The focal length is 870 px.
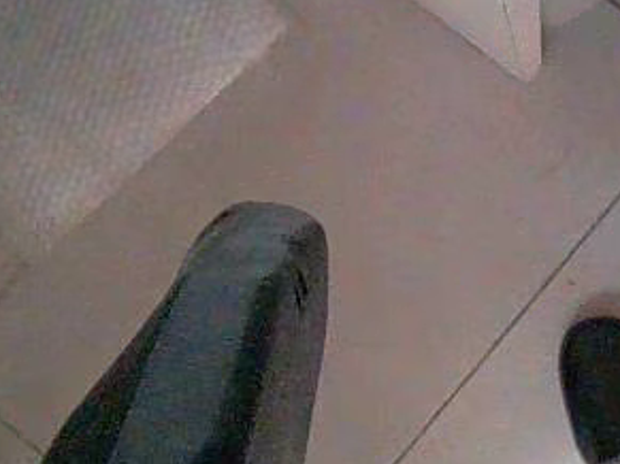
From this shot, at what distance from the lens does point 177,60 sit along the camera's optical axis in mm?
683

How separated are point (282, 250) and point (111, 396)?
24 millimetres

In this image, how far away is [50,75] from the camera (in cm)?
70.7

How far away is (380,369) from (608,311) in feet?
0.578

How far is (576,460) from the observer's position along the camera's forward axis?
62.9cm

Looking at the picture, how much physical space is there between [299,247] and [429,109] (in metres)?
0.568

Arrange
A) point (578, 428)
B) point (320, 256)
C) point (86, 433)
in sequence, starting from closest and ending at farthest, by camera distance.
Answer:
point (86, 433), point (320, 256), point (578, 428)

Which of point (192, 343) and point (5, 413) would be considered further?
point (5, 413)

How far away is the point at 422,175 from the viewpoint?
647mm

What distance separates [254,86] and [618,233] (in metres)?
0.298

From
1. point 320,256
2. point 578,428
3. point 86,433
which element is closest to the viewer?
point 86,433

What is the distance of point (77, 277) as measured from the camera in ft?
2.343

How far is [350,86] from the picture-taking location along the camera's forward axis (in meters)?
0.657

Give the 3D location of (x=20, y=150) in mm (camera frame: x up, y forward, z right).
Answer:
(66, 717, -226)

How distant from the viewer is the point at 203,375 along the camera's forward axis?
68 mm

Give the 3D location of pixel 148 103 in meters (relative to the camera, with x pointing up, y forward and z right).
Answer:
(0.101, 0.691, -0.124)

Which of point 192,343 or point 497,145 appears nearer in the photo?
point 192,343

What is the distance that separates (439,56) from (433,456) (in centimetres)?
30.2

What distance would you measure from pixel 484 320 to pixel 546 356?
0.053 meters

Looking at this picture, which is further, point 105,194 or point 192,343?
point 105,194

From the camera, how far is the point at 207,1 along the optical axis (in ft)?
2.214

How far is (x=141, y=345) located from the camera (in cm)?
7.4

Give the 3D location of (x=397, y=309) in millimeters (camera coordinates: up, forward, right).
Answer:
(-59, 656, 66)
